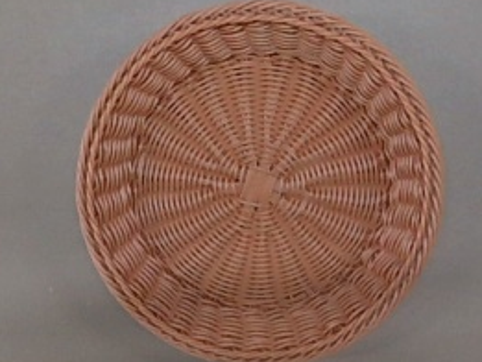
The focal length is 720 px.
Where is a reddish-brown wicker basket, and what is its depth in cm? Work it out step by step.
Pixel: (259, 176)
Endpoints: (168, 338), (354, 28)
Size in the image = √((354 − 168)² + (338 − 28)²) = 362 px
Actual size ≈ 29.0 cm
Distance from the camera = focal length × actual size ÷ size in the image = 720 × 29.0 ÷ 362 = 57.7 cm
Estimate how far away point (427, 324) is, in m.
0.648
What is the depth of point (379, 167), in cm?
60.7
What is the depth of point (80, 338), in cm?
65.5
